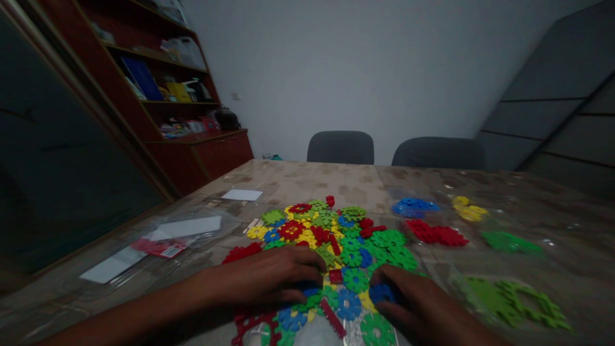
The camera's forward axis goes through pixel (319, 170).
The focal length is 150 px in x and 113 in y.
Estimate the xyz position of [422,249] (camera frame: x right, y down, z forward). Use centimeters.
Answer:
(20.7, 21.0, 30.3)

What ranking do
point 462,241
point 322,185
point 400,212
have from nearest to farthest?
point 462,241
point 400,212
point 322,185

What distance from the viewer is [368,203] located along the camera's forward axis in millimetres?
447

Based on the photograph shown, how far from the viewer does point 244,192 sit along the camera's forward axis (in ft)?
1.643

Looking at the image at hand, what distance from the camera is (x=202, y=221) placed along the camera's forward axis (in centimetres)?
35.3

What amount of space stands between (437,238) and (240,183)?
605mm

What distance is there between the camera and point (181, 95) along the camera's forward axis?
1.291m

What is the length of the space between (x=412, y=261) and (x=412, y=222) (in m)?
0.104

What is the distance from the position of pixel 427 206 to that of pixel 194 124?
1.998m

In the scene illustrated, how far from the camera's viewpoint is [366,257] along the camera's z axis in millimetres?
283

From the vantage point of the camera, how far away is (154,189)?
1.371 metres

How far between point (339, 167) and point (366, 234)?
1.438ft

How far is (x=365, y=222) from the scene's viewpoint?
0.355 metres

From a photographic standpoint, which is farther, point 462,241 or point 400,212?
point 400,212

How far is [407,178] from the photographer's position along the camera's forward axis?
24.18 inches

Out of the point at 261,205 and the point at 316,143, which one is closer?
the point at 261,205

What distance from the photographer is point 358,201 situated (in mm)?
454

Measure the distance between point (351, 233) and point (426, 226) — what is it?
0.169 meters

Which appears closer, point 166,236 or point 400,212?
point 166,236

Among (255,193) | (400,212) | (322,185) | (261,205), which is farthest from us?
(322,185)

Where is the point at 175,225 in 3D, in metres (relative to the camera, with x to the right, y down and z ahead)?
(-0.312, 0.158, 0.329)

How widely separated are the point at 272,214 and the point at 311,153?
0.643 m

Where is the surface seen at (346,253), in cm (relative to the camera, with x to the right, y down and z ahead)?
(5.0, 20.5, 28.2)
